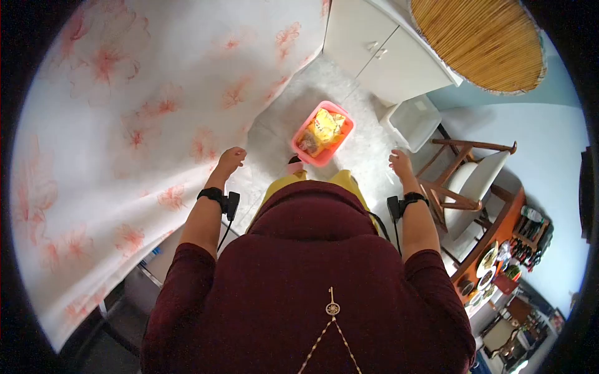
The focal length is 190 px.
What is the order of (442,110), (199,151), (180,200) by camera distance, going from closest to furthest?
1. (199,151)
2. (180,200)
3. (442,110)

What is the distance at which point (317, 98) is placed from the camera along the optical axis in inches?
46.08

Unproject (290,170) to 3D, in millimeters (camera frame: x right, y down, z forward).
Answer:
(-85, -172, 1325)

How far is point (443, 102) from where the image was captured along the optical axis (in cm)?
85.3

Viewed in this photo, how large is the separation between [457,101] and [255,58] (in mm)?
1125

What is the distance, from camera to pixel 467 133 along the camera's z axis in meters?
0.903

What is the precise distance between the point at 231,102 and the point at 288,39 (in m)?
0.355

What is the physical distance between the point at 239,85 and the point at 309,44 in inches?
20.02

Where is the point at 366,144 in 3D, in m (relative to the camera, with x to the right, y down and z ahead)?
(0.452, -0.357, 1.276)

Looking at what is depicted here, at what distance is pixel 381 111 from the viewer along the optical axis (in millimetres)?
1169

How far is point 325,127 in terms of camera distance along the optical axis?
1.105m

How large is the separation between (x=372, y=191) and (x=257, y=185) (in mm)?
831

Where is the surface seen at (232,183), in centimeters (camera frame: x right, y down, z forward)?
(-50.0, -8.1, 131.0)

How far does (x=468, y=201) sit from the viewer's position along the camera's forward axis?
65.5 centimetres

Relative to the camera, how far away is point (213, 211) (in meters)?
0.396

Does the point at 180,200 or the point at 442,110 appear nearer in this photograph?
the point at 180,200

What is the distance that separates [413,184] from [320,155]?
2.587 feet

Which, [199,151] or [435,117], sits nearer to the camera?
[199,151]

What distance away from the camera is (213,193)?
17.07 inches

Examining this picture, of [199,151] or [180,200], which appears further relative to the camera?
[180,200]

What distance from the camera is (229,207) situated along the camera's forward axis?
46.1 centimetres

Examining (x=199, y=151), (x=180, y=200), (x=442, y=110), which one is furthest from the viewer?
(x=442, y=110)

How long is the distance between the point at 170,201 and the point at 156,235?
0.182 metres
